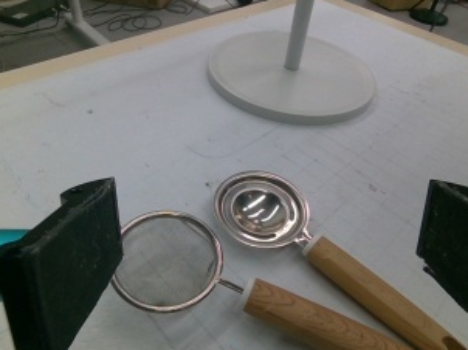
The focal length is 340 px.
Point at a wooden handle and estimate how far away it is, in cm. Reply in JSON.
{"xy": [369, 288], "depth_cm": 21.0}
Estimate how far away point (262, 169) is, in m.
0.30
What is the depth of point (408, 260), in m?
0.25
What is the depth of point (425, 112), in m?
0.39
